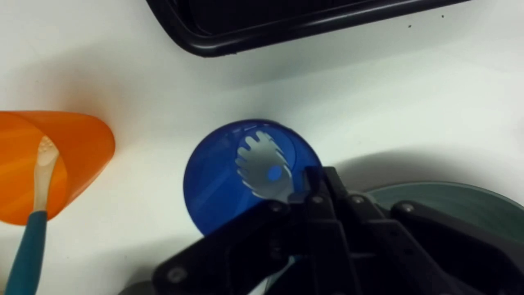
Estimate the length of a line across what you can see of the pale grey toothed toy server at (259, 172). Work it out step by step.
Physical size ≈ 3.2 cm
Endpoints: (242, 181), (285, 159)
Size in pixels = √((285 - 242)² + (181 - 159)²) = 48 px
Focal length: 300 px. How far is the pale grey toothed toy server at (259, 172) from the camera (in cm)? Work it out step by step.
Distance from the camera = focal length × physical size / size in pixels = 300 × 3.2 / 48 = 20.0 cm
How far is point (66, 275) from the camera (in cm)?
30.8
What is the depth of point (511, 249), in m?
0.096
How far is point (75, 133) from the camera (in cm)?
21.3
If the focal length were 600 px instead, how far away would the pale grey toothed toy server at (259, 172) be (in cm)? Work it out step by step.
Distance from the camera = focal length × physical size / size in pixels = 600 × 3.2 / 48 = 40.0 cm
